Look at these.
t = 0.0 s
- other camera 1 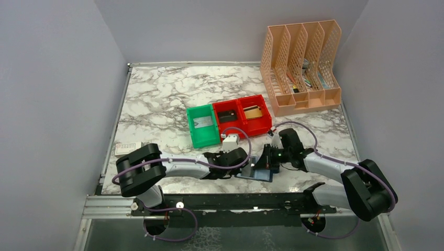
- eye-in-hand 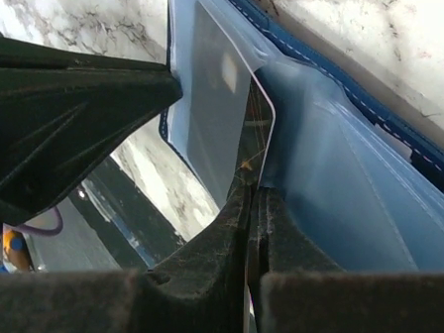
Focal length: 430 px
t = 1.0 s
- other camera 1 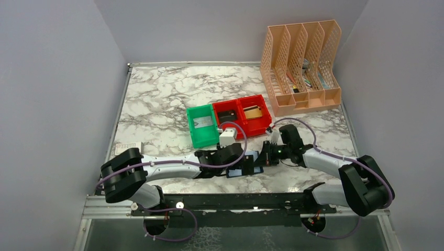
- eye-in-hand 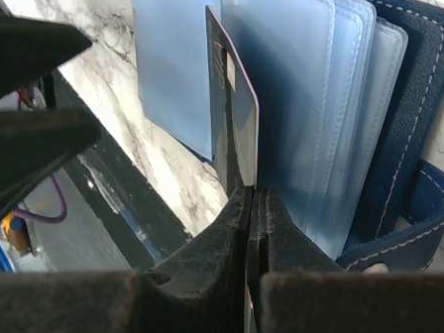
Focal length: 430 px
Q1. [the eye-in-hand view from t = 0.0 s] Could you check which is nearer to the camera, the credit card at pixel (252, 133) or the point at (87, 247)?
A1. The credit card at pixel (252, 133).

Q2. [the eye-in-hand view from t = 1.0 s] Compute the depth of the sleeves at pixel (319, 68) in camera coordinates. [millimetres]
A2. The sleeves at pixel (319, 68) sits about 122 millimeters away.

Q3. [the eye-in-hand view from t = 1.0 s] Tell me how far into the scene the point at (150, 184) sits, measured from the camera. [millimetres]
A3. 299 millimeters from the camera.

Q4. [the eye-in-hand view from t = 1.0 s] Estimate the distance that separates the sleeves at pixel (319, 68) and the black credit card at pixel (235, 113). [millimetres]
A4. About 38 millimeters.

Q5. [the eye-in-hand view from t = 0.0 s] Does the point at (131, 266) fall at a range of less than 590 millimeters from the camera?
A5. yes

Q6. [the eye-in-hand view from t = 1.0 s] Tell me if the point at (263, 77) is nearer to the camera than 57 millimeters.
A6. no

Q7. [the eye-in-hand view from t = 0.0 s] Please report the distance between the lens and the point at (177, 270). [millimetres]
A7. The point at (177, 270) sits about 79 millimeters away.

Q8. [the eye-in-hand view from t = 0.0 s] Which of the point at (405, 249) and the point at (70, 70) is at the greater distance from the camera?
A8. My answer is the point at (70, 70).

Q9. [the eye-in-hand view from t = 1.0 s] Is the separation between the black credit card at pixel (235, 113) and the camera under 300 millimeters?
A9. yes

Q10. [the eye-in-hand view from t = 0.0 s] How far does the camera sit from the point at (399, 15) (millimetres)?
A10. It's 97 millimeters away.

